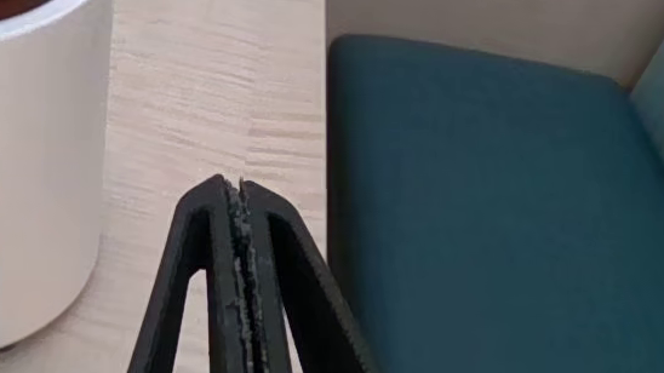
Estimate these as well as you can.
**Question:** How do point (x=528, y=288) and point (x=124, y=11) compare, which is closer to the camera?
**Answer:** Point (x=124, y=11)

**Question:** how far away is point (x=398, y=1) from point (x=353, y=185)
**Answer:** ~0.458 m

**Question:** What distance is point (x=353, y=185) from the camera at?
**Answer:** ~1.171 m

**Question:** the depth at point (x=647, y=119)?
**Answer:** ~1.473 m

